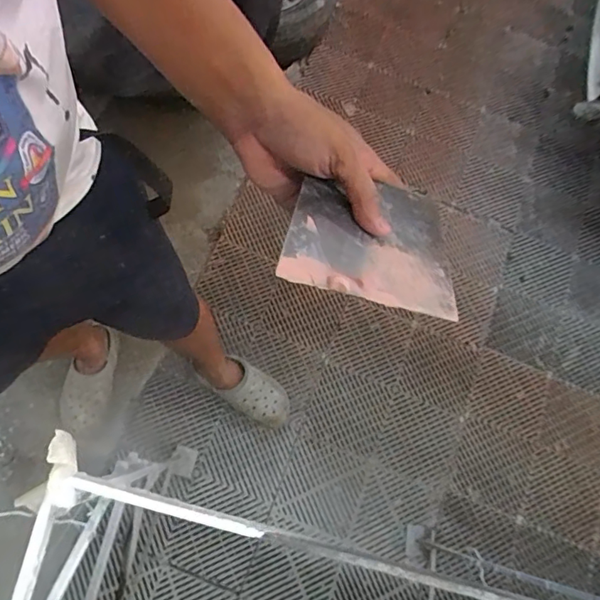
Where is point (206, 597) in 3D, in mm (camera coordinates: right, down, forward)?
(-211, 665, 1088)

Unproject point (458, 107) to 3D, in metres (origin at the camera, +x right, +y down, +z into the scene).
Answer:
(0.531, -0.652, 1.704)

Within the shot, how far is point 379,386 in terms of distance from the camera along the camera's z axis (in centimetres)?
130.4

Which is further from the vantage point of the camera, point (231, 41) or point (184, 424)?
point (184, 424)

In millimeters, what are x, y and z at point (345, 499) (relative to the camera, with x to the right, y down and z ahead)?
(108, 483, 1199)

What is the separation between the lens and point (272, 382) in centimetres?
123.4

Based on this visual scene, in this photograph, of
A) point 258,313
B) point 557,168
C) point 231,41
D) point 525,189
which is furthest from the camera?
point 557,168

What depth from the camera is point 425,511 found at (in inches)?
47.33

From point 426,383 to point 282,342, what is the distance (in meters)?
0.390

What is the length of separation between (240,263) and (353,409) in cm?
49.7

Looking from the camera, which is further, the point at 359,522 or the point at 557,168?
the point at 557,168

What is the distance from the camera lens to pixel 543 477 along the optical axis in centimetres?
125.8

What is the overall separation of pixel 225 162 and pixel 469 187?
0.762m

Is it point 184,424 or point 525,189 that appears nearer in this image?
point 184,424

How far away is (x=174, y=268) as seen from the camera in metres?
0.716

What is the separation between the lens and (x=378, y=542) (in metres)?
1.168

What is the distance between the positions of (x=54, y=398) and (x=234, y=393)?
447mm

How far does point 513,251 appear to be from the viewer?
1.423 m

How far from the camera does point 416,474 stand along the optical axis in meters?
1.240

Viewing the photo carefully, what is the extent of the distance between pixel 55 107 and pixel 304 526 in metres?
1.062

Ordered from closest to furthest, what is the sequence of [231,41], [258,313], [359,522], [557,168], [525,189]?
[231,41] < [359,522] < [258,313] < [525,189] < [557,168]

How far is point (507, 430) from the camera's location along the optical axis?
1.289 metres

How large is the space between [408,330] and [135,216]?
0.934m
